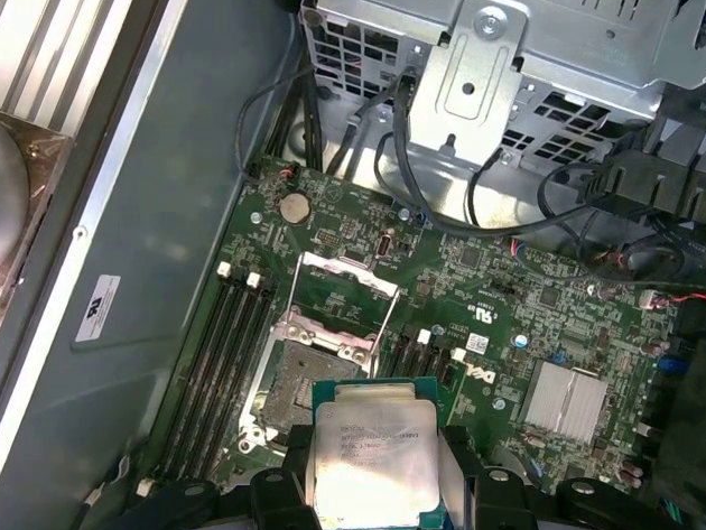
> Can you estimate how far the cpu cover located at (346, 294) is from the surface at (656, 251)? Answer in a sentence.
That's roughly 213 millimetres.
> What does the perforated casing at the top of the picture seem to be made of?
It seems to be made of bare, silver-coloured sheet metal.
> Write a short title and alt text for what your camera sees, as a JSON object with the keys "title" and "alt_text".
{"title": "Processor held over a motherboard", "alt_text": "A gripper holds a computer processor above a green motherboard with an open socket, inside a metal case with black cables."}
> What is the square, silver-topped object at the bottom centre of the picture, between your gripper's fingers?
It is a computer processor (CPU) with a metal lid on a green board.
